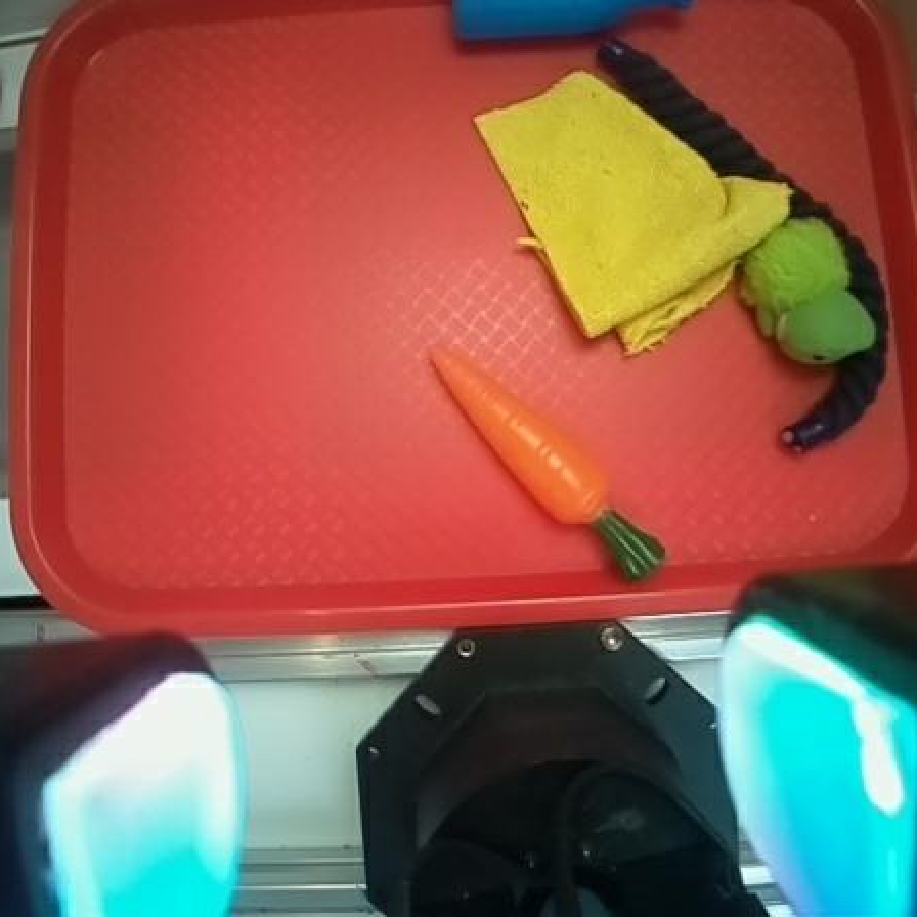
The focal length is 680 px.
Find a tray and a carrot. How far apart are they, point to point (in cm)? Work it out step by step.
Tray: pixel (250, 322), depth ≈ 28.0 cm
Carrot: pixel (529, 445), depth ≈ 26.4 cm
Gap in the image plane ≈ 12.6 cm
Depth gap = 28.0 - 26.4 = 1.6 cm
Total distance = sqrt(gap in the image plane^2 + depth gap^2) = sqrt(12.6^2 + 1.6^2) = 12.7 cm
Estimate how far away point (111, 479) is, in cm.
27.5
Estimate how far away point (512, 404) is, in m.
0.269
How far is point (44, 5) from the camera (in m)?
0.284
